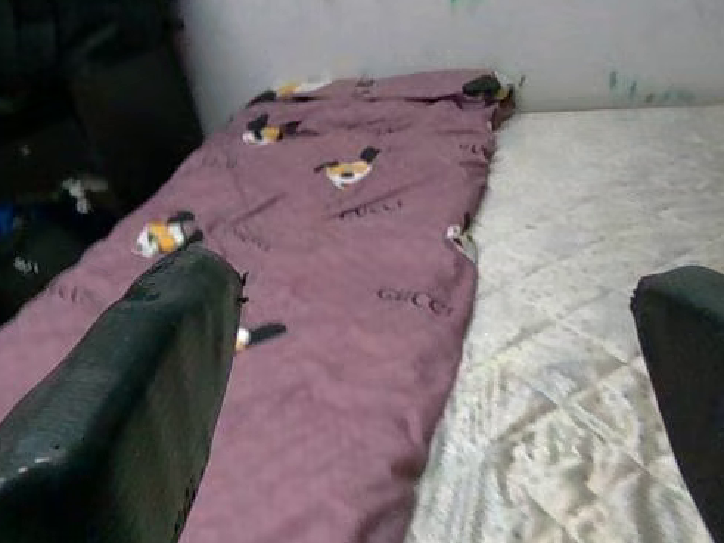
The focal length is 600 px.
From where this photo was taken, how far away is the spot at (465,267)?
77.9 cm
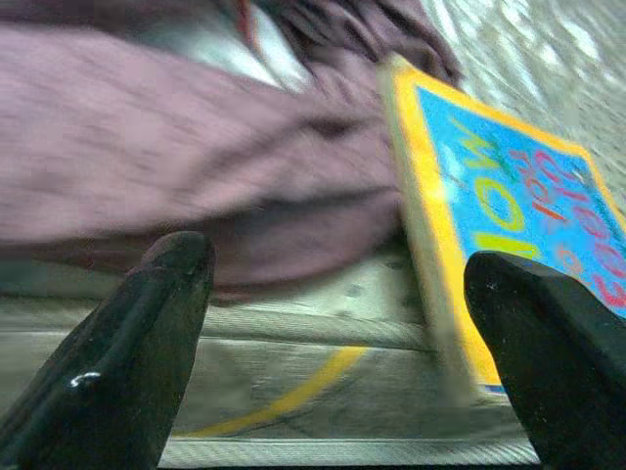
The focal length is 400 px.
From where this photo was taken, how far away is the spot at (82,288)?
12.3 cm
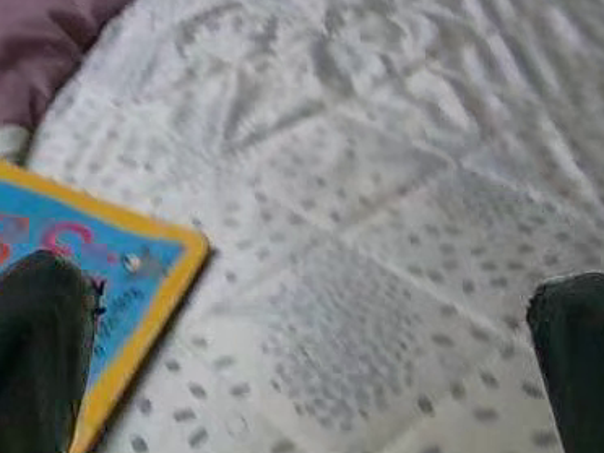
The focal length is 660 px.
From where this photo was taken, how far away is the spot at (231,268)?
32.5 cm
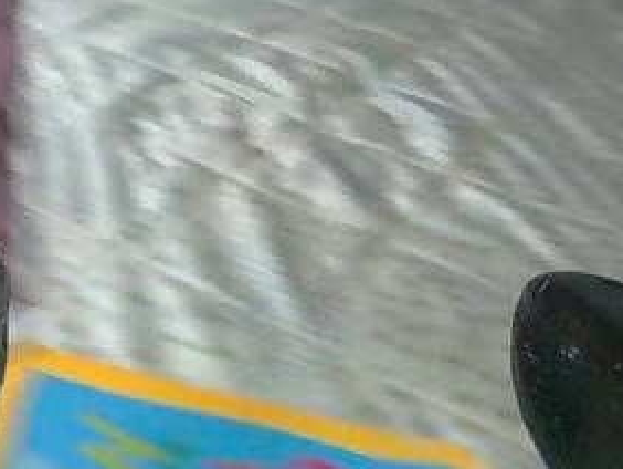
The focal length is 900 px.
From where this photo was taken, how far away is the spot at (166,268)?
42.2 cm
